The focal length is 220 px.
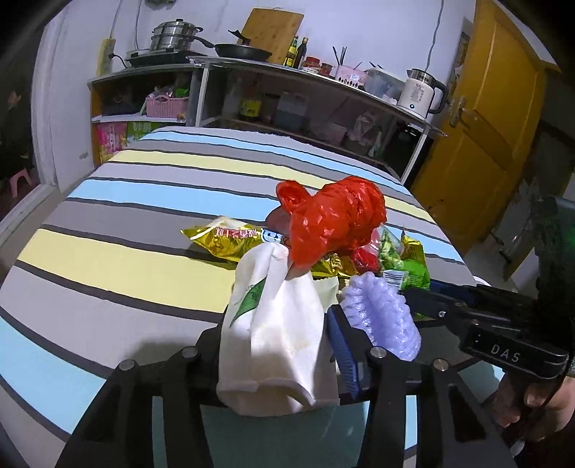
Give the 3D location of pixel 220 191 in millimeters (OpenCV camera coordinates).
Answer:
(-73, -67, 234)

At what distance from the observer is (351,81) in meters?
0.782

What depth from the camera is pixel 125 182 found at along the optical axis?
0.674 feet

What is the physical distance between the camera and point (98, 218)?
6.14 inches

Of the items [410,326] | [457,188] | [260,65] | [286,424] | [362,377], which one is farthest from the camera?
[457,188]

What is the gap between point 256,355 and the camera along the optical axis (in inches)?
3.05

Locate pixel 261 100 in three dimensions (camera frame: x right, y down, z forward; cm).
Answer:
(-13.0, -82.6, 100.4)

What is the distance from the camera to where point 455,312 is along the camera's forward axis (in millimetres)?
106

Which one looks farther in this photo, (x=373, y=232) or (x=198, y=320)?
(x=373, y=232)

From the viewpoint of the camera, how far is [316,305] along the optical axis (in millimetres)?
109

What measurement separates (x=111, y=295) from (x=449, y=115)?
132.8 centimetres

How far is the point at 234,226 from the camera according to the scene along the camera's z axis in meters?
0.152

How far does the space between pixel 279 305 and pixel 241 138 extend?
38.5 centimetres

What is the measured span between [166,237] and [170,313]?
0.072 metres

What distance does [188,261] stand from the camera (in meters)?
0.156

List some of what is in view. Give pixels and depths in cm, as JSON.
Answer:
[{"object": "white paper bag", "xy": [277, 331], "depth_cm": 8.8}]

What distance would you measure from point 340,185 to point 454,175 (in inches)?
49.82

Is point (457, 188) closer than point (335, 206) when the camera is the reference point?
No
